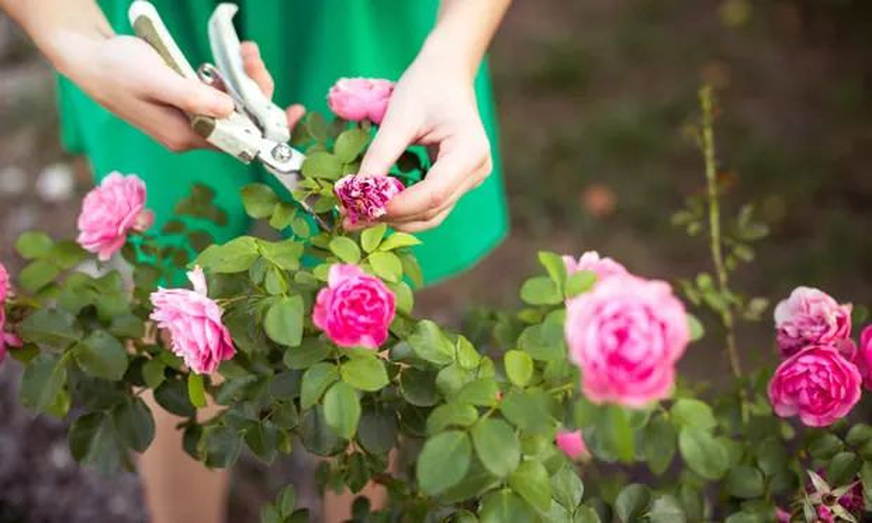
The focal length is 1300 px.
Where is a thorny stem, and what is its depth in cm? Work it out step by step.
Pixel: (716, 232)
Edge pixels: (702, 89), (744, 418)
Size in pixels = √((744 − 702)² + (418 − 89)²) = 332 px
Actual size ≈ 25.2 cm
Distance from the camera = focal length × actual size / size in pixels = 1300 × 25.2 / 332 = 98.7 cm
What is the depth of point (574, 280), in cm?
75.6
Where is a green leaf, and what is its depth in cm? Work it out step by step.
Pixel: (443, 461)
Edge pixels: (424, 492), (463, 433)
Size in pixels = √((463 − 424)² + (492 − 433)²) = 71 px
Actual size ≈ 3.9 cm
Distance from the camera = focal length × actual size / size in pixels = 1300 × 3.9 / 71 = 71.4 cm
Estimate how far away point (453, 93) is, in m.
0.916
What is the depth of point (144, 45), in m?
0.904
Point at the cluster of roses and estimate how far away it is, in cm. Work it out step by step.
Pixel: (817, 359)
Edge pixels: (815, 288), (820, 426)
Size in pixels = √((820 − 815)² + (426 − 288)²) = 138 px
Actual size ≈ 8.8 cm
Distance from the camera = focal length × actual size / size in pixels = 1300 × 8.8 / 138 = 82.9 cm
